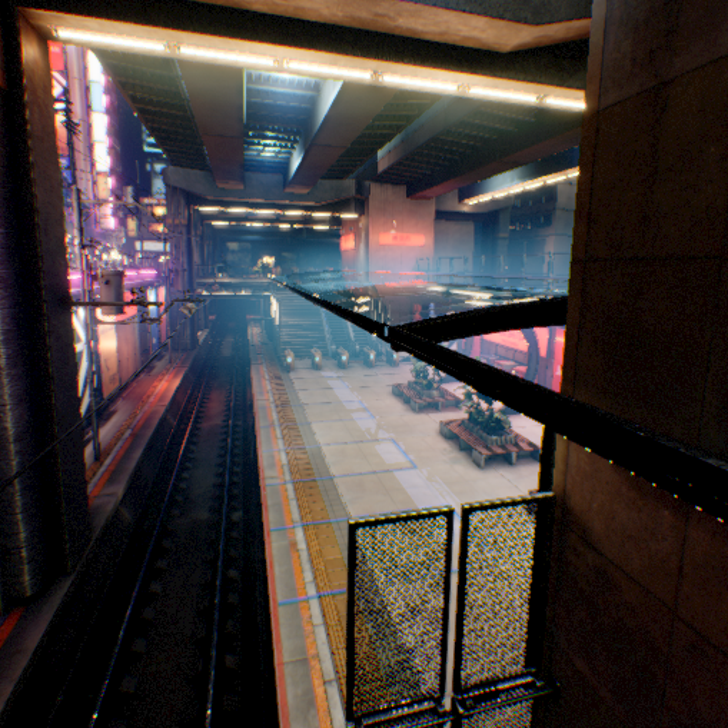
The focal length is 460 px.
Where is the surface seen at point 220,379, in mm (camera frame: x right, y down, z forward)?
(-10963, 1116, 35744)

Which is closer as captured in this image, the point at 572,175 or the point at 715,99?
the point at 715,99

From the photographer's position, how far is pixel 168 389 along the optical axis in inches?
1107

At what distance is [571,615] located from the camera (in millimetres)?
5303

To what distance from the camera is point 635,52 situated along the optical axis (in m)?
3.96

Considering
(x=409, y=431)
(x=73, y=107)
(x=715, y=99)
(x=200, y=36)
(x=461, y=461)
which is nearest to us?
(x=715, y=99)

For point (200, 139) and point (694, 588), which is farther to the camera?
point (200, 139)

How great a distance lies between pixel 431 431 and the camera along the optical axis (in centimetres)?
2135

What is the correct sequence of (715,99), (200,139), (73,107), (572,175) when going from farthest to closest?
(73,107)
(572,175)
(200,139)
(715,99)

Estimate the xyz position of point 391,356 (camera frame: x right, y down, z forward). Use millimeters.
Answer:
(2155, -637, 35338)

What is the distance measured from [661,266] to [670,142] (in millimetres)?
1040

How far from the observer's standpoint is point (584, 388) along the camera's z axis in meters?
4.88

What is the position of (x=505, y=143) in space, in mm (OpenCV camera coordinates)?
(8217, -12780, 25609)

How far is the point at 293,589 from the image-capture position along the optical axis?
11.0m

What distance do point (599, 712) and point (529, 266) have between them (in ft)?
203

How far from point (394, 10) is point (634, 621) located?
11.7 metres

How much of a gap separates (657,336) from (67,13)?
12256mm

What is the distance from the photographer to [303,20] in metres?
10.2

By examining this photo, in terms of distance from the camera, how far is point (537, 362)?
23.5 metres

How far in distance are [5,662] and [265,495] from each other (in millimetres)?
7332

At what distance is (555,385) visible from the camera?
76.9ft

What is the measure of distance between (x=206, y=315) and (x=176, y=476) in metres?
38.8

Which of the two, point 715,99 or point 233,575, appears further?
point 233,575
